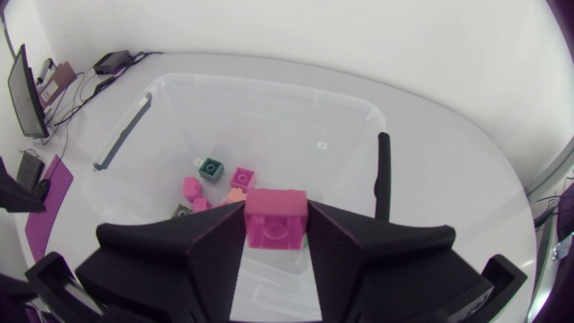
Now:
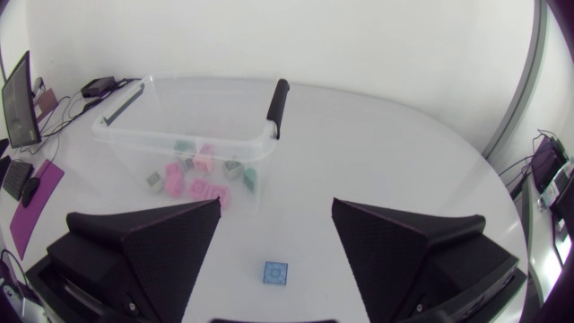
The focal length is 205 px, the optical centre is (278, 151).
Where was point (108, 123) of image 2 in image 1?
[101, 168]
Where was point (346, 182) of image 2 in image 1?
hidden
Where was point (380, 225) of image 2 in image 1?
on the gripper
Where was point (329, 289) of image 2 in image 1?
out of view
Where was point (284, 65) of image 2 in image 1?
[339, 51]
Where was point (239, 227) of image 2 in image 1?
[280, 285]
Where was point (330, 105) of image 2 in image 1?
[392, 112]
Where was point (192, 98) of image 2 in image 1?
[222, 114]
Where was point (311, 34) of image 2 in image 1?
[377, 19]
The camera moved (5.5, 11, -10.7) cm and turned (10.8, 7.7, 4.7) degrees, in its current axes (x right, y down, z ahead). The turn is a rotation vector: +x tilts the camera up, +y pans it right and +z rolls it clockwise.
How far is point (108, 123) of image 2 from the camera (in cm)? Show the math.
Same point in image 1: (101, 168)
Lens distortion: too large to triangulate
Depth: about 24.3 cm
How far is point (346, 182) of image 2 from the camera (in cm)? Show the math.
Same point in image 1: hidden, so can't triangulate
Depth: about 38.1 cm
